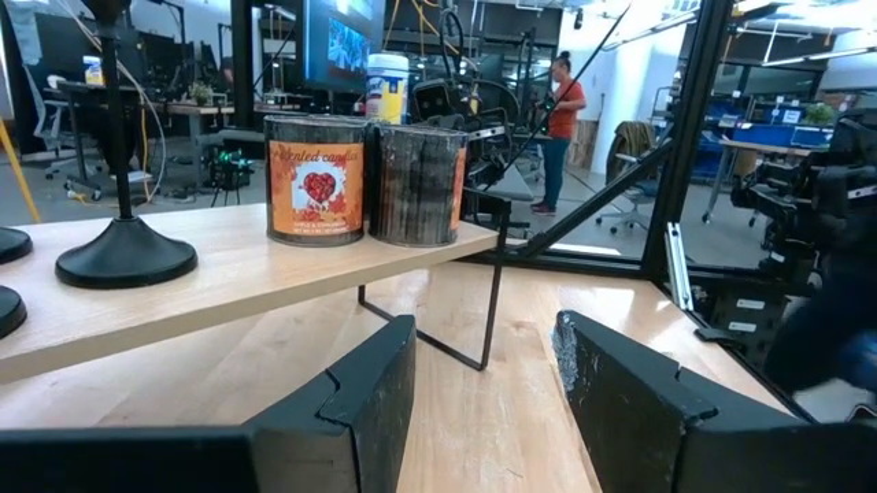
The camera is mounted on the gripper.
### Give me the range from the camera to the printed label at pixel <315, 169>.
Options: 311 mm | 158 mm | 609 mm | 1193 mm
311 mm

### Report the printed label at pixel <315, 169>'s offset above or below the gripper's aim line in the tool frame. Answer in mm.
4 mm up.

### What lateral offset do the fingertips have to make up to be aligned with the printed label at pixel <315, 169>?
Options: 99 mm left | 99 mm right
99 mm left

